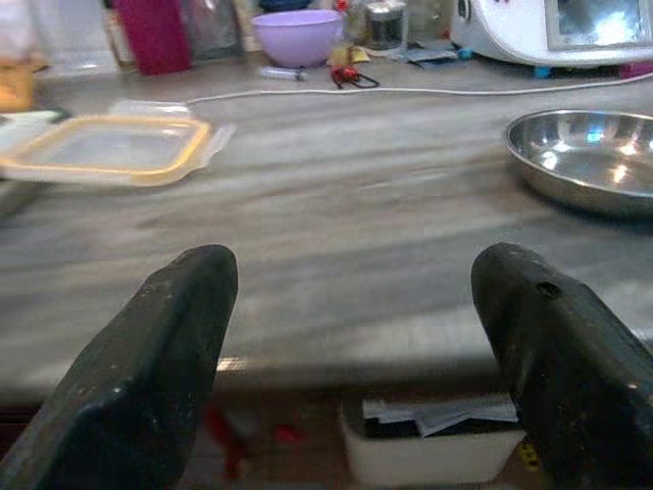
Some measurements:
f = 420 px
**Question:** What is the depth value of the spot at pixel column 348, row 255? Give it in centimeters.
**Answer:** 22.6 cm

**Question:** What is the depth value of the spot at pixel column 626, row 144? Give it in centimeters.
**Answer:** 30.8 cm

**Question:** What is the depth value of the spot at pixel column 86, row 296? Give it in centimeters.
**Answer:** 20.9 cm

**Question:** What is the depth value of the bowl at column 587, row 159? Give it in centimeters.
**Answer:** 30.5 cm

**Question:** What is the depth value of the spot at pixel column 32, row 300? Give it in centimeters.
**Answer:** 20.9 cm

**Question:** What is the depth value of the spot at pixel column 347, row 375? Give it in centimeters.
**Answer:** 17.3 cm

